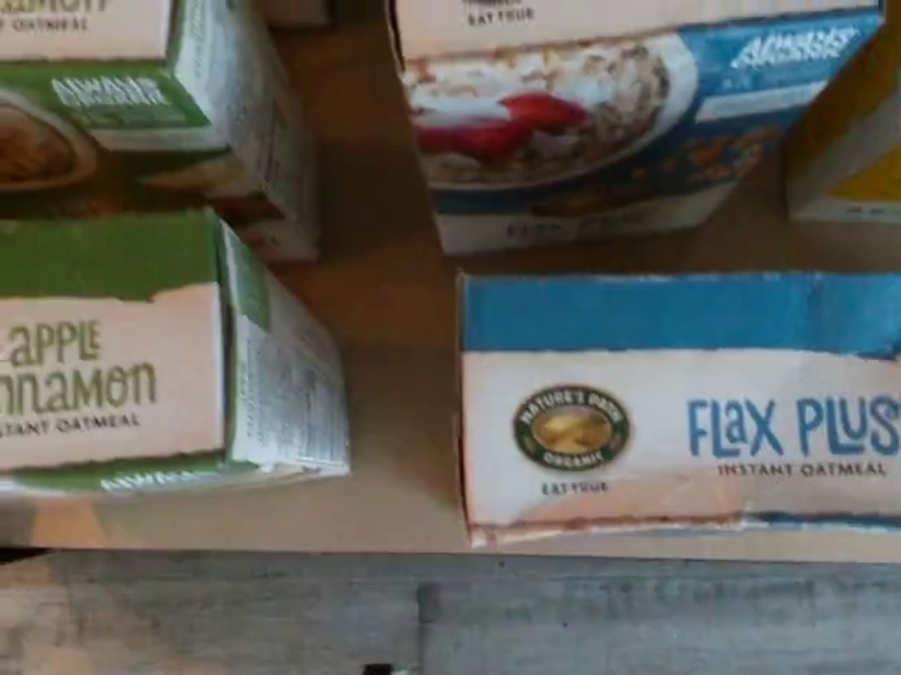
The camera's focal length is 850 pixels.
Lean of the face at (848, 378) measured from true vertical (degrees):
86°
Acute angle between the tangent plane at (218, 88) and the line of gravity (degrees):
1°
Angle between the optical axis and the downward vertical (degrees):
8°
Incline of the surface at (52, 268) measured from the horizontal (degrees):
4°
